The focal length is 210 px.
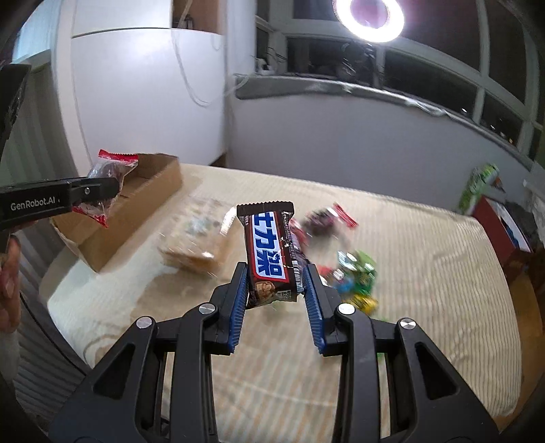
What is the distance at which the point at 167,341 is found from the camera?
5.9 cm

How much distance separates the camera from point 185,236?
238 mm

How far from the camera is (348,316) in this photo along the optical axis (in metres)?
0.07

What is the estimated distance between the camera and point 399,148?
2.176 feet

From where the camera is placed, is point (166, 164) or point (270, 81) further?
point (270, 81)

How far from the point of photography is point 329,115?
679 millimetres

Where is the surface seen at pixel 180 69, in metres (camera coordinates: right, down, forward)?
(-0.270, -0.427, 0.457)

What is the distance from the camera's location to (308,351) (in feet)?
0.55

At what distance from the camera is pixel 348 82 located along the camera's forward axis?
25.66 inches

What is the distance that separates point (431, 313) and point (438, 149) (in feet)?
2.37

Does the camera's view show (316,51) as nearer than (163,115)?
No

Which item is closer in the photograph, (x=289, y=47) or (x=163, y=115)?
(x=163, y=115)

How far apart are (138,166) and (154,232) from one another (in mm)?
219

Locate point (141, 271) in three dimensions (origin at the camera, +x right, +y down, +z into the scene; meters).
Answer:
(-0.173, 0.073, 0.230)

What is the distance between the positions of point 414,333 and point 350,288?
0.17 m

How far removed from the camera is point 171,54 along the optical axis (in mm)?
397

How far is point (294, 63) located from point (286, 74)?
0.10 meters
